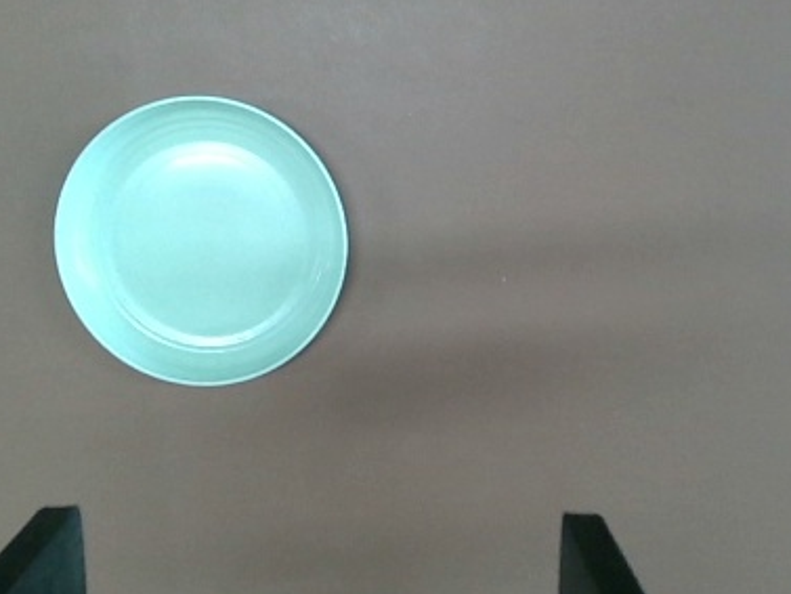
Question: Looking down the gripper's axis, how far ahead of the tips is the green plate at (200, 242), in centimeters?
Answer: 40.9 cm

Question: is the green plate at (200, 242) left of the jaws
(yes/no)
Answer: Yes

